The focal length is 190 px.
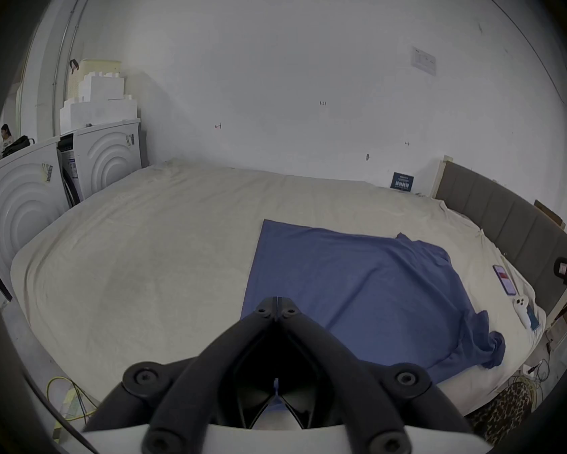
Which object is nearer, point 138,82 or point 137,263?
point 137,263

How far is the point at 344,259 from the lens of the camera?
465 millimetres

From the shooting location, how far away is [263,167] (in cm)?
117.5

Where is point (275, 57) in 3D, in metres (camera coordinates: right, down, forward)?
(-0.040, -0.995, 0.819)

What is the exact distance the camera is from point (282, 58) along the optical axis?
82.2 cm

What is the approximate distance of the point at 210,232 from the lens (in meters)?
0.497

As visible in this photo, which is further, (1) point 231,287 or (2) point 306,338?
(1) point 231,287

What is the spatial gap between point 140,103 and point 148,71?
25.4cm

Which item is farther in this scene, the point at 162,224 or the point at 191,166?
the point at 191,166

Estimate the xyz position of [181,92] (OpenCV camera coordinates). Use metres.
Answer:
(-0.680, -0.891, 0.936)

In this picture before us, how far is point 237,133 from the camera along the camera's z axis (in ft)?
3.523

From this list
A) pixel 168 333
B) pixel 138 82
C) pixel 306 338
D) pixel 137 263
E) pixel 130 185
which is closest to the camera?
pixel 306 338

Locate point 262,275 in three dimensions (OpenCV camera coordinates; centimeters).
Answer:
(-4.4, 10.3, 39.5)

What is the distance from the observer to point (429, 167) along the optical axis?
1066mm

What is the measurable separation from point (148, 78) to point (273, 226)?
4.821 feet

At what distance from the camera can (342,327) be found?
30.6 centimetres

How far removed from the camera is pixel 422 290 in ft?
1.263

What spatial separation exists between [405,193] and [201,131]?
4.583 feet

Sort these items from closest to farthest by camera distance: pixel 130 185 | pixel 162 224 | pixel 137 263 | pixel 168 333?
pixel 168 333
pixel 137 263
pixel 162 224
pixel 130 185

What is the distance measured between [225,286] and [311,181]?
800 millimetres

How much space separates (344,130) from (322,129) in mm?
136

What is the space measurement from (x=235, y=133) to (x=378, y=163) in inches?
37.21

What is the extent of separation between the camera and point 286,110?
989 millimetres
